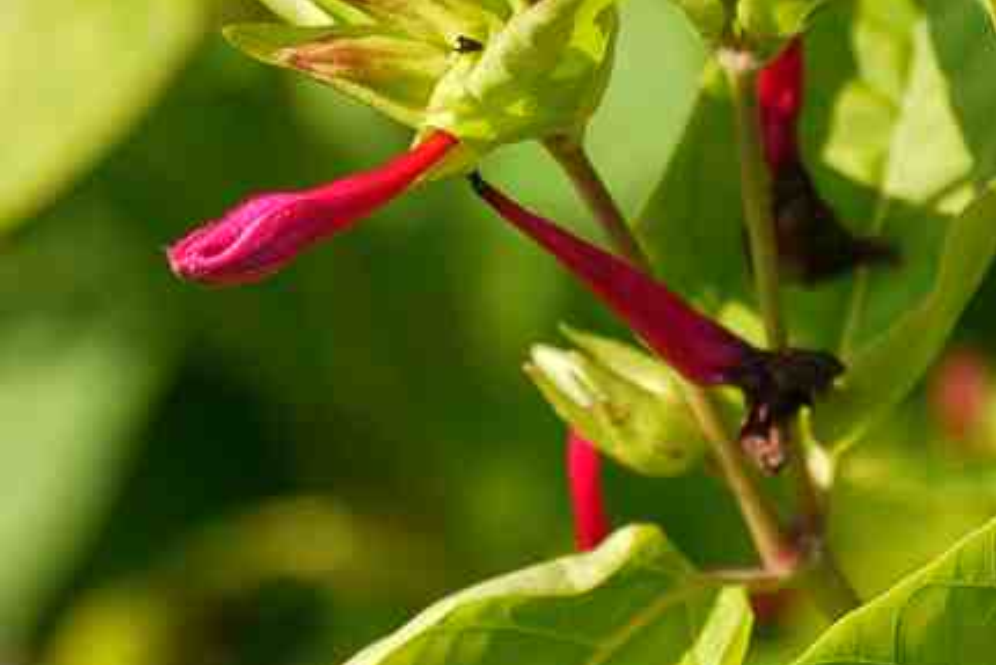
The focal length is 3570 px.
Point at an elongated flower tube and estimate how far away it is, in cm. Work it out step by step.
Pixel: (679, 323)
Edge pixels: (471, 179), (809, 402)
Size in pixels = sqrt((809 - 471)**2 + (402 - 179)**2) = 405 px
Physical size ~ 3.4 cm
Depth = focal length * physical size / size in pixels = 3570 * 3.4 / 405 = 30.0 cm
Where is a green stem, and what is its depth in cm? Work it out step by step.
Pixel: (691, 395)
Edge pixels: (561, 140), (784, 566)
Size in pixels = sqrt((784 - 561)**2 + (566 - 140)**2) = 481 px
Physical size ~ 4.1 cm
Depth = focal length * physical size / size in pixels = 3570 * 4.1 / 481 = 30.4 cm
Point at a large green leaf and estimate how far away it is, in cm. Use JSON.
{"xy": [911, 165], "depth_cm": 33.8}
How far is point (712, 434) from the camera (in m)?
0.30
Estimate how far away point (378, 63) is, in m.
0.29
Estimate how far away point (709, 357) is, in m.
0.30
